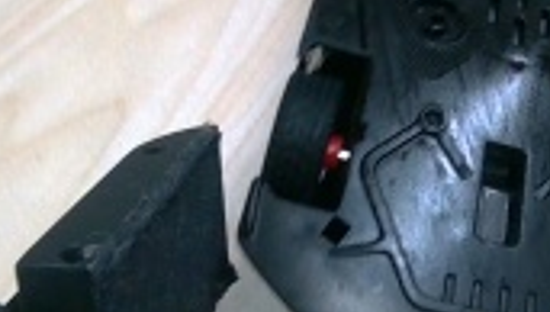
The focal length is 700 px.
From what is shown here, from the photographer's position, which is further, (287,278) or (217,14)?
(217,14)

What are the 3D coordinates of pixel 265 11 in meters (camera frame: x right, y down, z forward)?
(-0.002, -0.033, 0.163)

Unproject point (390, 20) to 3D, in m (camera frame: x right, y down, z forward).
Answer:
(0.015, -0.018, 0.090)

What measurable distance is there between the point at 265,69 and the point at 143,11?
0.035 m

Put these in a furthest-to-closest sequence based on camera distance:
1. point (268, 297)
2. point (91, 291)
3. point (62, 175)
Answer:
point (62, 175) → point (268, 297) → point (91, 291)

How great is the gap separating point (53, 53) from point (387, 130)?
10.3 centimetres

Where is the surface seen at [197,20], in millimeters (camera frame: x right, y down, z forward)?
(-17, -31, 164)

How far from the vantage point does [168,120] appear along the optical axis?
0.491 feet

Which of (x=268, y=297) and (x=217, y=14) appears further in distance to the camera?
(x=217, y=14)

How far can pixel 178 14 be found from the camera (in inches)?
6.54

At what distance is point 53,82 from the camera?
160mm

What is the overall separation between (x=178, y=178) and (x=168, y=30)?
0.089 metres

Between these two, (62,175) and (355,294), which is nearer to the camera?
(355,294)

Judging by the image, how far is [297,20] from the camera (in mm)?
160

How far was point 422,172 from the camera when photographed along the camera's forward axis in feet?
0.271

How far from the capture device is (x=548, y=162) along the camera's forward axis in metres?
0.083

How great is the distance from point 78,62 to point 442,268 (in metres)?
0.109

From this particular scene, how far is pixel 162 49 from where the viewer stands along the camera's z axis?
161mm

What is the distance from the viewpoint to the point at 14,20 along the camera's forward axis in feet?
0.564

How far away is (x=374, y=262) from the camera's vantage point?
79 mm

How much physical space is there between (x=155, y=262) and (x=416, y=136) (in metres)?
0.033

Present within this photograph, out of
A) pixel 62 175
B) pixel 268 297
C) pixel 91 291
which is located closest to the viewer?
pixel 91 291

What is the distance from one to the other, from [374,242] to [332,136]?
0.015 metres
